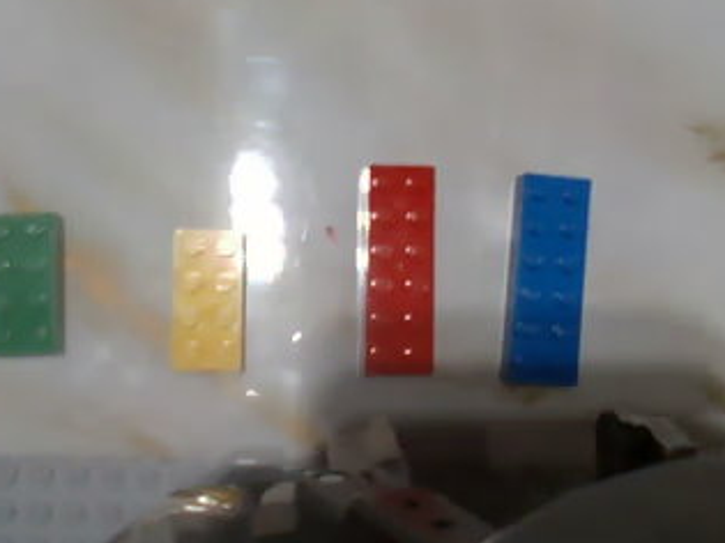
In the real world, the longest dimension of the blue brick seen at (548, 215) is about 0.048 m.
